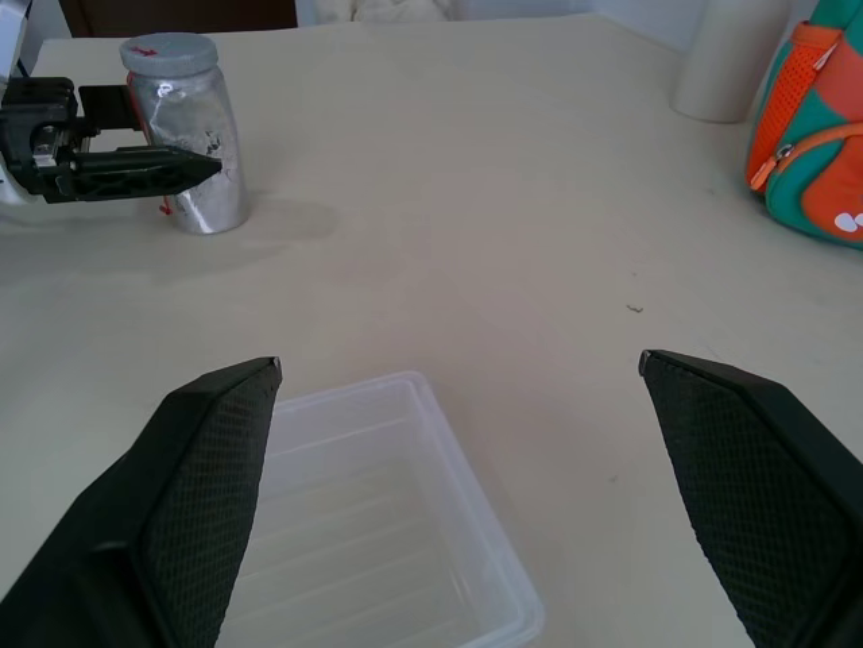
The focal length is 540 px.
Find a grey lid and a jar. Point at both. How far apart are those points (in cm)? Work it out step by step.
Grey lid: pixel (154, 54), depth ≈ 28.4 cm
Jar: pixel (178, 88), depth ≈ 29.3 cm
Gap in the image plane ≈ 1.7 cm
Depth gap = 29.3 - 28.4 = 0.9 cm
Straight-line distance = √(gap in the image plane² + depth gap²) = √(1.7² + 0.9²) = 1.9 cm
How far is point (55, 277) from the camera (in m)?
0.32
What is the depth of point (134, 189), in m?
0.29
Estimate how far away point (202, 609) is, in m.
0.07
